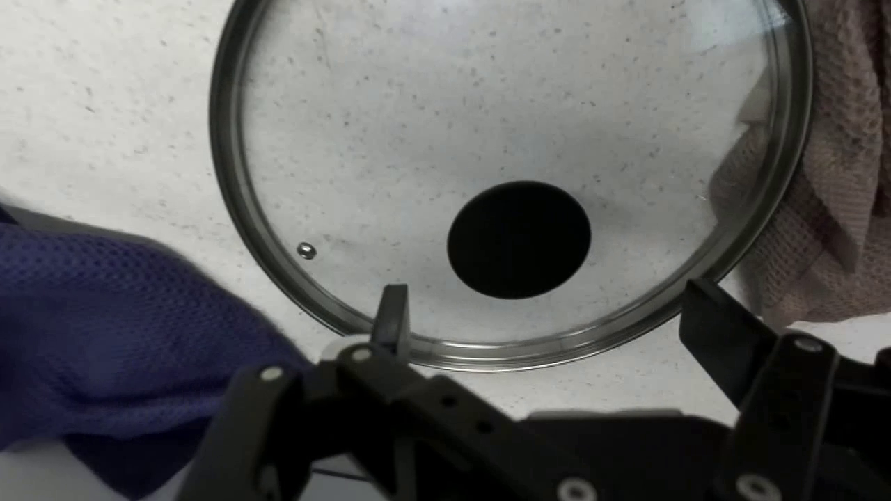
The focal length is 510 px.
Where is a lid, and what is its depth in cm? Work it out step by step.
Position in the image: (471, 147)
Endpoints: (221, 185), (786, 185)
Apparent span = 786 - 221 = 565 px
Physical span ~ 27.7 cm
Distance = focal length * physical span / apparent span = 510 * 27.7 / 565 = 25.0 cm
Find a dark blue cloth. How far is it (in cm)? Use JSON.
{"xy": [128, 338], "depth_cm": 28.5}
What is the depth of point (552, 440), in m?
0.089
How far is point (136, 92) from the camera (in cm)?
23.3
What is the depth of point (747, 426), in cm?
8.5
